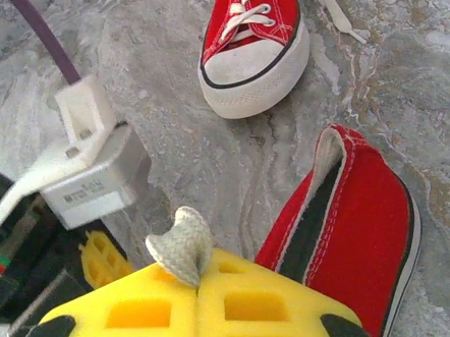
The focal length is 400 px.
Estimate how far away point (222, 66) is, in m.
0.30
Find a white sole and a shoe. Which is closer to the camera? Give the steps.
White sole: at (246, 100), depth ≈ 27.8 cm
Shoe: at (344, 237), depth ≈ 18.7 cm
Depths: 18.7 < 27.8
Answer: shoe
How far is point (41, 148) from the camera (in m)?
0.44
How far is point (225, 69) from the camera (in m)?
0.29
